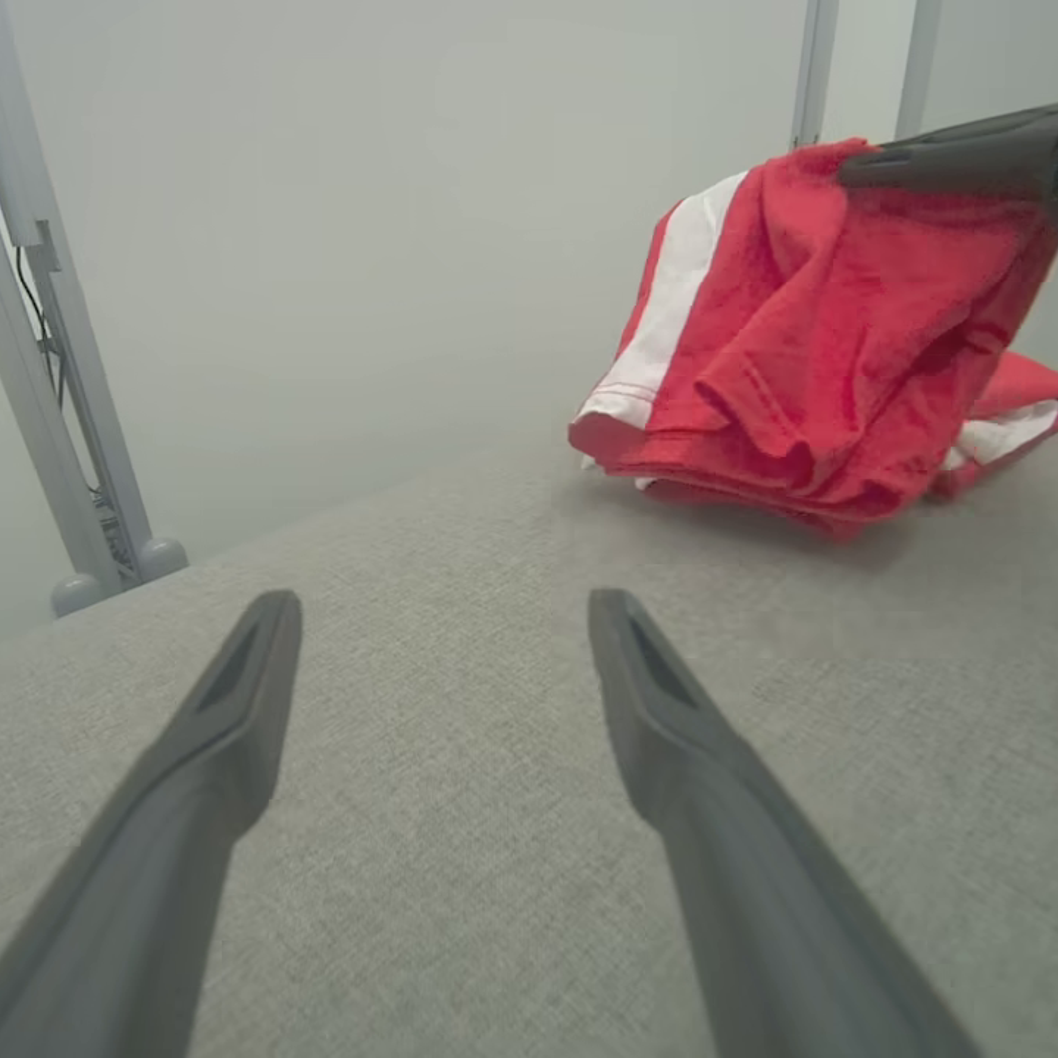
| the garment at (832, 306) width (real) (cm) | 14.2 |
